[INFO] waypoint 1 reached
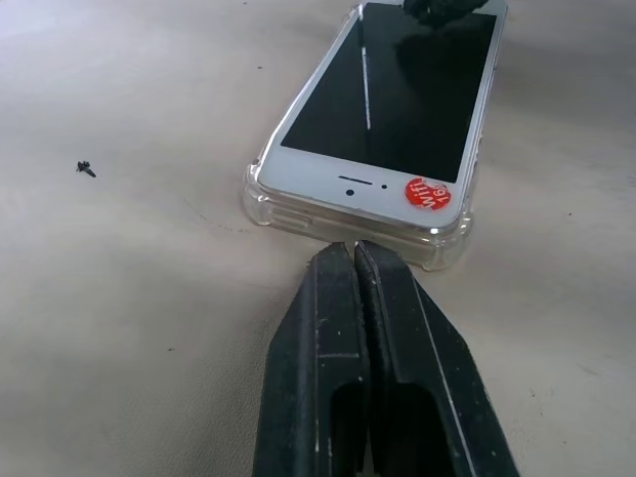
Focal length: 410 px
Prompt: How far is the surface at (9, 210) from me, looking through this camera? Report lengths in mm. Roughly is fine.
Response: About 116 millimetres from the camera.

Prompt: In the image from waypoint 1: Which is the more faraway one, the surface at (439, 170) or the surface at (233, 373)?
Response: It would be the surface at (439, 170).

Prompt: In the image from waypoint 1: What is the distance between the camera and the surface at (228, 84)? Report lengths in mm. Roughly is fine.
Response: It's 149 millimetres away.

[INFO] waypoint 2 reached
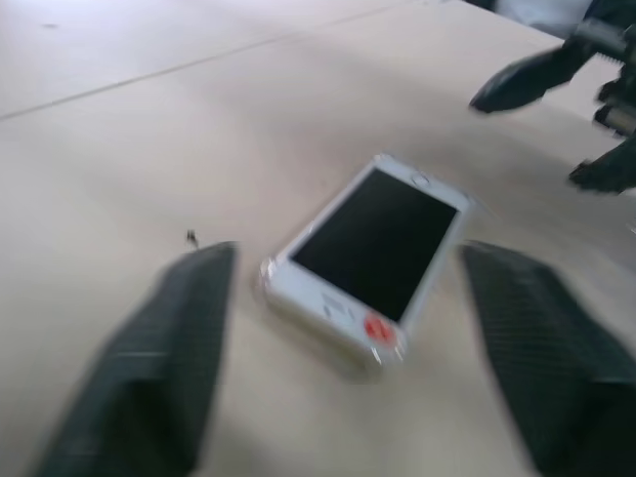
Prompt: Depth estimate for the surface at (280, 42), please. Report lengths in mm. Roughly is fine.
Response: That's 308 millimetres.

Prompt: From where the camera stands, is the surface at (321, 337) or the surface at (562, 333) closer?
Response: The surface at (562, 333) is the nearer one.

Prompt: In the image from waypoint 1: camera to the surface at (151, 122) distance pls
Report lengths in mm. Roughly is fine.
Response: Close to 137 millimetres.

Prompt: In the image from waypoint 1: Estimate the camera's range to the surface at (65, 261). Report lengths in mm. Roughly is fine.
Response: Estimated at 107 millimetres.

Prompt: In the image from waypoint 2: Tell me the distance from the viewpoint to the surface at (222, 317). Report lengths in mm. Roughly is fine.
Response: The surface at (222, 317) sits about 90 millimetres away.

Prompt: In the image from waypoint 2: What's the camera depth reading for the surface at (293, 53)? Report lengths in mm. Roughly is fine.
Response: 298 millimetres or so.

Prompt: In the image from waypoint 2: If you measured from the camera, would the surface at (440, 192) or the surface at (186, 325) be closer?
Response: The nearer one is the surface at (186, 325).

